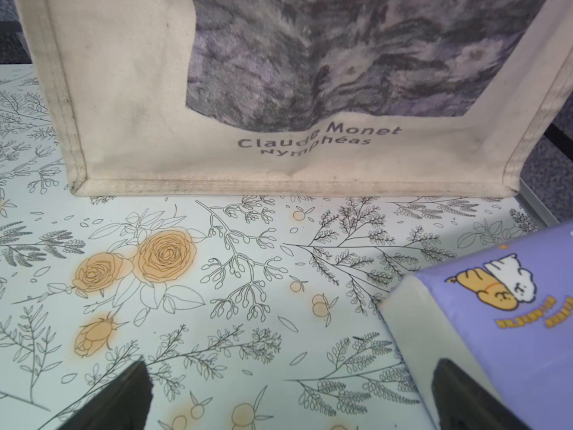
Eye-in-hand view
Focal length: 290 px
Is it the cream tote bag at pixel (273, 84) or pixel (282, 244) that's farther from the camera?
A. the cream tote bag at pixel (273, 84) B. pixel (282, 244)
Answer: B
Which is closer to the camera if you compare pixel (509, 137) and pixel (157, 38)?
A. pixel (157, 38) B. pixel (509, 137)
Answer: A
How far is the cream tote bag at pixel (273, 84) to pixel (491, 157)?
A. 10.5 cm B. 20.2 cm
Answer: B
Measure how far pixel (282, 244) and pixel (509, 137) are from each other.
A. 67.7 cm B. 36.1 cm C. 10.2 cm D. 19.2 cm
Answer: D
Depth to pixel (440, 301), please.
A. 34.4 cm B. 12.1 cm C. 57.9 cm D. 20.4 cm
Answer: B
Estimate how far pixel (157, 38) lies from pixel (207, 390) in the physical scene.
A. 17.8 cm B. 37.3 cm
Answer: A
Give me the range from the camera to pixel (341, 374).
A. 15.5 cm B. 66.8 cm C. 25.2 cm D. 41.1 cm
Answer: A
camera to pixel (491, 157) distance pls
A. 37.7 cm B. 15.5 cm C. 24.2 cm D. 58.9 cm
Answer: C
